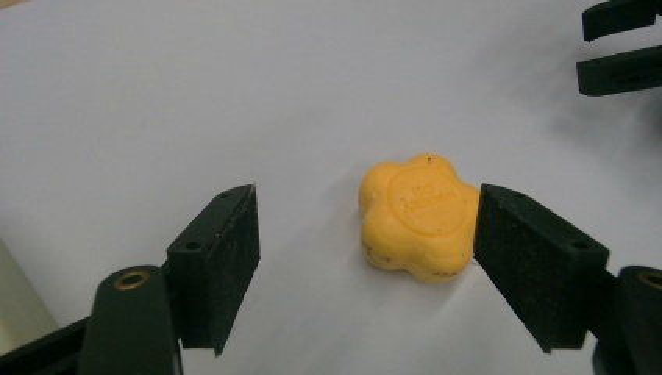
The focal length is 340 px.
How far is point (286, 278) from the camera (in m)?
0.170
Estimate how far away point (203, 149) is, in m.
0.212
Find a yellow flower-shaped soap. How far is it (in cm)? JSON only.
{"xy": [420, 216], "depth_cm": 15.3}
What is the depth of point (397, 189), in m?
0.161
